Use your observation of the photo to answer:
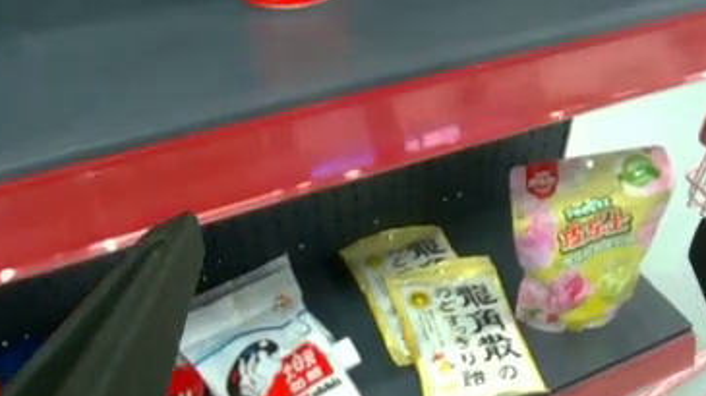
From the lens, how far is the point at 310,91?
0.304m

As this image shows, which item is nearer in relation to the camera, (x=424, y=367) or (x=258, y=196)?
(x=258, y=196)

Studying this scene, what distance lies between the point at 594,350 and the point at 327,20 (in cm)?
48.9

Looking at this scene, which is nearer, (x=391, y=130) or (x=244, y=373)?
(x=391, y=130)

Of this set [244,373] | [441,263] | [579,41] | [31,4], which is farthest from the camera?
[441,263]

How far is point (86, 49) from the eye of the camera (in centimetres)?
36.2

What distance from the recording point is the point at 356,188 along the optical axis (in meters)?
0.747

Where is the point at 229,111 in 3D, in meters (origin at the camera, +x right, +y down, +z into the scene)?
(-0.055, -0.039, 0.296)

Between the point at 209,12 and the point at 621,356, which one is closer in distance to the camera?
the point at 209,12

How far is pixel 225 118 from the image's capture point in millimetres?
295

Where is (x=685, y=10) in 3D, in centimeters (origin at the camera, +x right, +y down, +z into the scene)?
(19.0, -10.7, 35.5)

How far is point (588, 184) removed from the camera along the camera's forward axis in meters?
0.616

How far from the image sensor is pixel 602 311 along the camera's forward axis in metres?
0.676

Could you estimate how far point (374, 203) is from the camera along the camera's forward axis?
2.526 feet

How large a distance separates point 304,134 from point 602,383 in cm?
50.9

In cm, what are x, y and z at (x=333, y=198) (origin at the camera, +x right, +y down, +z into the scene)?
(-2.1, 0.2, 74.2)

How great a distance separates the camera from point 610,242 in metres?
0.634

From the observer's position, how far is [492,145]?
0.783m

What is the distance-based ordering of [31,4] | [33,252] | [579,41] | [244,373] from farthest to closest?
1. [244,373]
2. [31,4]
3. [579,41]
4. [33,252]

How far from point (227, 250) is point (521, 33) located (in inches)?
18.79

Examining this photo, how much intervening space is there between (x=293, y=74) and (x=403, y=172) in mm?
449

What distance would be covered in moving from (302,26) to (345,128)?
88mm

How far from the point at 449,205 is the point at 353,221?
136 mm
